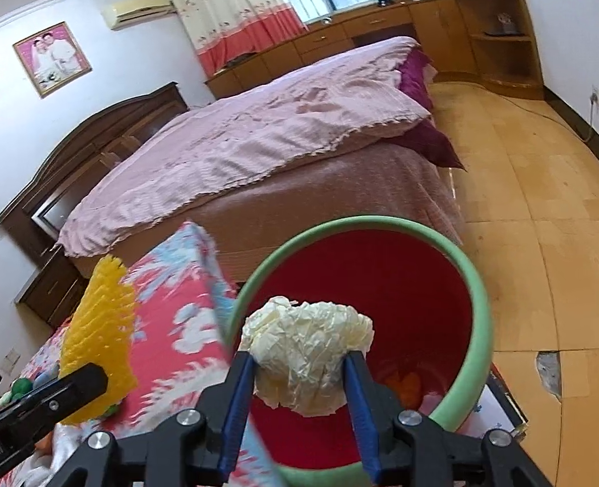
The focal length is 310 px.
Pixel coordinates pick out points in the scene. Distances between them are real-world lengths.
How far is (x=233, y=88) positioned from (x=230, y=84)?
0.212 feet

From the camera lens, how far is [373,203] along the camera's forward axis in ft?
2.12

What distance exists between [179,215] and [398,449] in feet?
3.07

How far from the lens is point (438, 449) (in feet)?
0.19

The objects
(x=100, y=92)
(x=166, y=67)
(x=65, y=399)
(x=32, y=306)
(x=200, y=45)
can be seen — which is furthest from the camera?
(x=200, y=45)

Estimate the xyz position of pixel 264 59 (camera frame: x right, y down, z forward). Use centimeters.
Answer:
(-34.3, -190.7, 277.0)

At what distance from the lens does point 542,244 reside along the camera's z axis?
2.476 ft

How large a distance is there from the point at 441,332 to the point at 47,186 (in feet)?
7.91

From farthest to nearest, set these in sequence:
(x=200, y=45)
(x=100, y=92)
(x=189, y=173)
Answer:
(x=200, y=45) → (x=100, y=92) → (x=189, y=173)

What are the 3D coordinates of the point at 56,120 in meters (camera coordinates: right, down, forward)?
(-1.849, -1.025, 1.709)

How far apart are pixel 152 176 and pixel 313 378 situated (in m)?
1.51

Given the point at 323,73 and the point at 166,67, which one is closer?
the point at 323,73

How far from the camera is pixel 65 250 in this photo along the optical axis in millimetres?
1469

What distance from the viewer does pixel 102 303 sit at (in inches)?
5.68

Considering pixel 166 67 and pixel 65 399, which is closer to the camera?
pixel 65 399

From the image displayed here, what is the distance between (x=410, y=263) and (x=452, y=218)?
44.9 cm

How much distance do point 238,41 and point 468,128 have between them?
101.04 inches

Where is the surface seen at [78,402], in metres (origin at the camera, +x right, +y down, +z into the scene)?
(-0.111, 0.075, 0.109)

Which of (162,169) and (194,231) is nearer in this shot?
(194,231)

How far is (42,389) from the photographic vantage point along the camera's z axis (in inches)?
3.82

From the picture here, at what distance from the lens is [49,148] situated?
1673mm

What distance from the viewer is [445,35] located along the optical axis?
1.90 m

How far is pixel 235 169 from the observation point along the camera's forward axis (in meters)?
0.80
